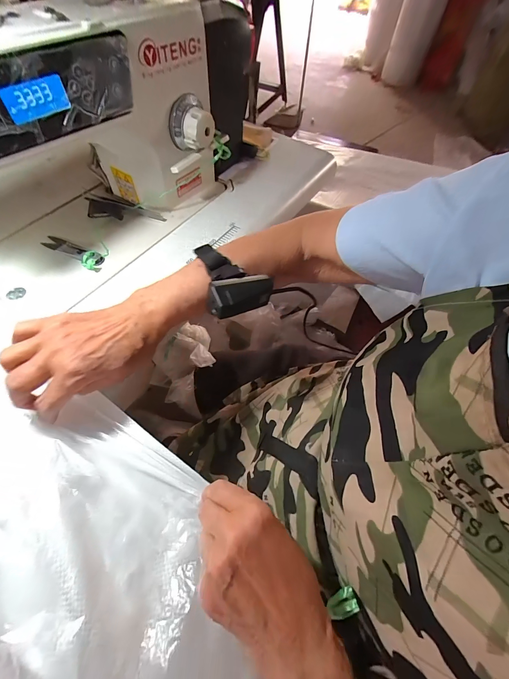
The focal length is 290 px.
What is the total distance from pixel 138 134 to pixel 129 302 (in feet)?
0.702

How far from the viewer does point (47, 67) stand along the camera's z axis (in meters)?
0.253

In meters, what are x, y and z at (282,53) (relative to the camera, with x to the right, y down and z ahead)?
(0.092, -0.934, 0.954)

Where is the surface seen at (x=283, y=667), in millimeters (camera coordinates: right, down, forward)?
(17, 196, 175)

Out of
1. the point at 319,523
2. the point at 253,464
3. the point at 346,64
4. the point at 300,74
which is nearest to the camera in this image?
the point at 319,523

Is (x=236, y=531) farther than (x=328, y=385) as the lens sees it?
No

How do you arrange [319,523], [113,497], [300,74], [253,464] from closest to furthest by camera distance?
1. [113,497]
2. [319,523]
3. [253,464]
4. [300,74]

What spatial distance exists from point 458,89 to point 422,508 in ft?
8.615

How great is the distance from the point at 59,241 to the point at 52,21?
9.07 inches

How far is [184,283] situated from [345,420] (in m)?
0.202

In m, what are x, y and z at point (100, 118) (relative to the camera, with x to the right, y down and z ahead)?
(-0.159, -0.228, 0.301)

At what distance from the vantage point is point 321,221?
0.331 metres

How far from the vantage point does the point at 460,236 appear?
20.0cm

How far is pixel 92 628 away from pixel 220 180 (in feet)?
1.795

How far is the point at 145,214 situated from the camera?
43.9 centimetres

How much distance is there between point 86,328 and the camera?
0.866 ft

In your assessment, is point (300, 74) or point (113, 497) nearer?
point (113, 497)

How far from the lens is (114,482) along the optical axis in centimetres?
26.0

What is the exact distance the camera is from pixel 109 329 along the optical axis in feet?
0.885

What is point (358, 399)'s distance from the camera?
0.247 metres

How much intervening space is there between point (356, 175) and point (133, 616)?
965 millimetres

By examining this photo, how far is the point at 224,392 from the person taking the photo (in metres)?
0.639

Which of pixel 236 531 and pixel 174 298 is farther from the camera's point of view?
pixel 174 298
